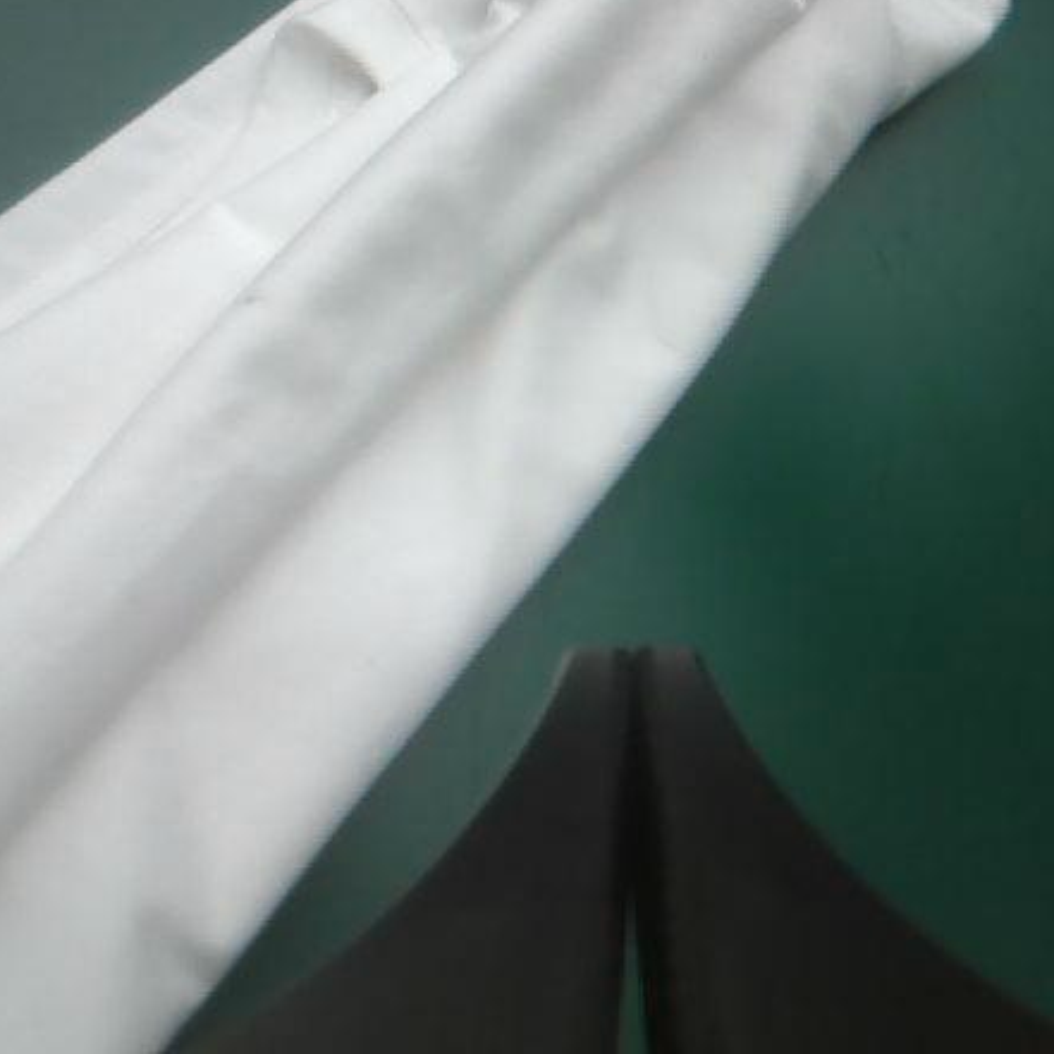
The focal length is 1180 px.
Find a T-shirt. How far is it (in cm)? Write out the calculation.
Position in the image: (352, 388)
Endpoints: (36, 192), (524, 589)
Size in the image = √((524 - 36)² + (589 - 192)²) = 629 px
Actual size ≈ 14.1 cm
Depth = focal length × actual size / size in the image = 1180 × 14.1 / 629 = 26.5 cm
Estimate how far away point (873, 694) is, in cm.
30.7
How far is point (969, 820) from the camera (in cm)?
30.5
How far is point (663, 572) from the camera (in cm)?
29.4
